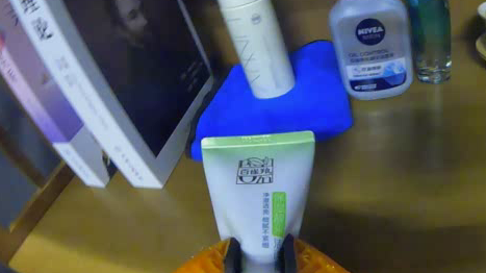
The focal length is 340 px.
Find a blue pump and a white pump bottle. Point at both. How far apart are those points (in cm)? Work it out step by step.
Blue pump: pixel (368, 36), depth ≈ 24.5 cm
White pump bottle: pixel (250, 16), depth ≈ 26.5 cm
Difference in the image plane ≈ 9.3 cm
Depth difference = 26.5 − 24.5 = 2.0 cm
Distance = √(difference in the image plane² + depth difference²) = √(9.3² + 2.0²) = 9.5 cm
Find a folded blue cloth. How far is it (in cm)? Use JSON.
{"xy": [312, 108], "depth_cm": 26.0}
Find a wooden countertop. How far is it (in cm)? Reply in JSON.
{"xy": [479, 187], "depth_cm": 17.8}
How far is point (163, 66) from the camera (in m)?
0.284
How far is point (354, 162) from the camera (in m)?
0.232
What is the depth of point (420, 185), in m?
0.197
